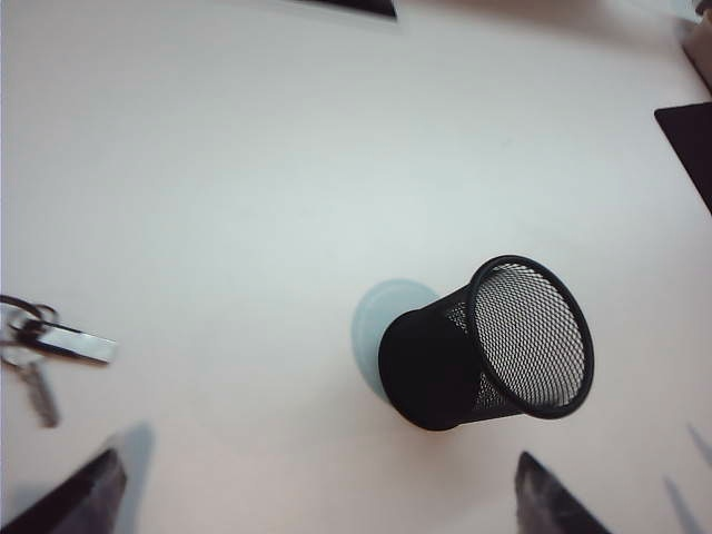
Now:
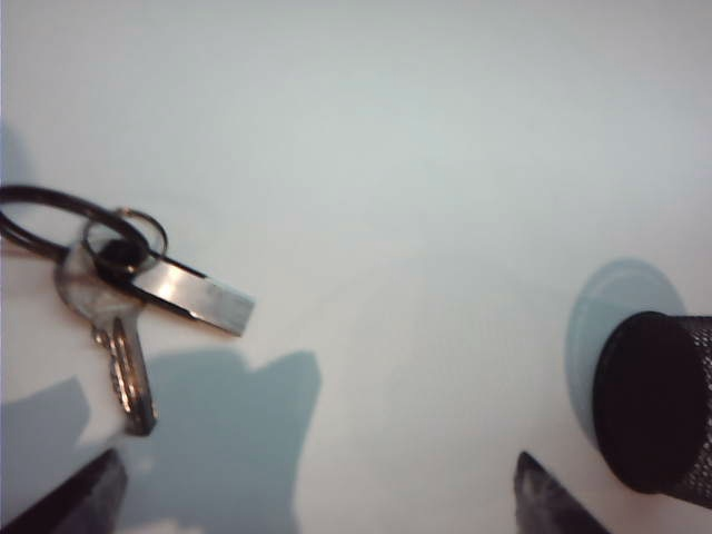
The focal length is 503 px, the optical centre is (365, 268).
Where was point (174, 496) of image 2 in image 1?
[78, 461]
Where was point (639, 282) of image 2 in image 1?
[403, 292]
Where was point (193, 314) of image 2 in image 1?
[75, 353]
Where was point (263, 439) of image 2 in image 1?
[132, 423]
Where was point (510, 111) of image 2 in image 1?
[281, 205]
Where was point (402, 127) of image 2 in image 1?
[204, 228]
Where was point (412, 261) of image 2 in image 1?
[224, 304]
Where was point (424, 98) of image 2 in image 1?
[217, 209]
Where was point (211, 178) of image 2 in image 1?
[81, 278]
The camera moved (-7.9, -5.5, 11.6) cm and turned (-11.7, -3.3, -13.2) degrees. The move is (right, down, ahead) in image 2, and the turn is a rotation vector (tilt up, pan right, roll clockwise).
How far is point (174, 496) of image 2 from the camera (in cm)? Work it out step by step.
In image 1: (78, 461)
Lens distortion: small
Without the rotation = (78, 461) rotated by (11.7, 3.3, 13.2) degrees = (104, 286)
Parallax in y = 286 - 496 = -210 px
Pixels from centre = 286 - 268 = 18 px
Depth = (focal length · move down - pixels from centre · move ahead) / parallax = (503 · (-5.5) - 18 · 11.6) / (-210) = (-2766.5 - 208.8) / (-210) = -2975.3 / (-210) = 14.2 cm
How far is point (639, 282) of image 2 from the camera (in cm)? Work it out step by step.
In image 1: (403, 292)
Lens distortion: small
Without the rotation = (403, 292) rotated by (11.7, 3.3, 13.2) degrees = (438, 201)
Parallax in x = 438 - 639 = -201 px
Pixels from centre = 438 - 365 = 73 px
Depth = (focal length · move right - pixels from centre · move ahead) / parallax = (503 · (-7.9) - 73 · 11.6) / (-201) = (-3973.7 - 846.8) / (-201) = -4820.5 / (-201) = 24.0 cm
